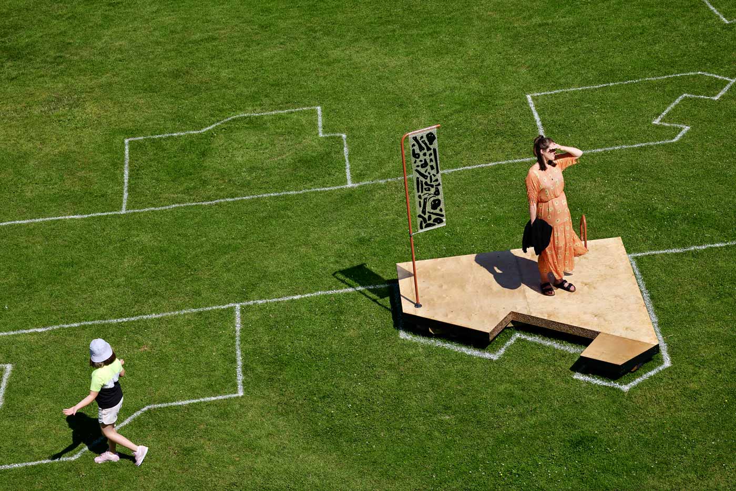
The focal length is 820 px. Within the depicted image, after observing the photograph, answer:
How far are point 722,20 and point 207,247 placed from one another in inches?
564

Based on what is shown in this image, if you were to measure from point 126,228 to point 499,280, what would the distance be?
8.00 meters

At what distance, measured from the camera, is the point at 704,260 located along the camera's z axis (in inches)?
570

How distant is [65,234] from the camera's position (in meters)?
17.2

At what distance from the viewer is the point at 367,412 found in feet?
42.0

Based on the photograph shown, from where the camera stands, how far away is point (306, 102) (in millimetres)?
20047

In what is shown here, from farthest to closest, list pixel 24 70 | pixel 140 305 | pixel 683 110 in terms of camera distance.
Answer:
pixel 24 70 → pixel 683 110 → pixel 140 305

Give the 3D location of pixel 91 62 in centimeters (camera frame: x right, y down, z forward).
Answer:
(-764, -504, 2259)

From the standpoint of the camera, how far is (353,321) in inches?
564

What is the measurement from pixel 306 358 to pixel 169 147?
25.4 ft

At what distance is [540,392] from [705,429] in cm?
240

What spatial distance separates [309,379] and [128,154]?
28.1 feet

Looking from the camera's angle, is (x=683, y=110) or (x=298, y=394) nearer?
(x=298, y=394)

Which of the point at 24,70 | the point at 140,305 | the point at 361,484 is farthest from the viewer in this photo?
the point at 24,70

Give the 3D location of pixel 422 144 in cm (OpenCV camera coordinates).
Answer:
(85, -155, 1261)

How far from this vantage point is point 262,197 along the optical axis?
17.5 m

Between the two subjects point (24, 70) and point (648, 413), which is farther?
point (24, 70)

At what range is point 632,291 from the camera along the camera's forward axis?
44.1ft

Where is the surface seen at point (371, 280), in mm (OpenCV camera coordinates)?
(73, 642, 15133)

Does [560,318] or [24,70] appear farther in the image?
[24,70]

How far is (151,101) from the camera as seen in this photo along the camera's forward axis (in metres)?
20.7

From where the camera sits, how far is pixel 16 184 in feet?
61.4

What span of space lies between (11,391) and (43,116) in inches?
362
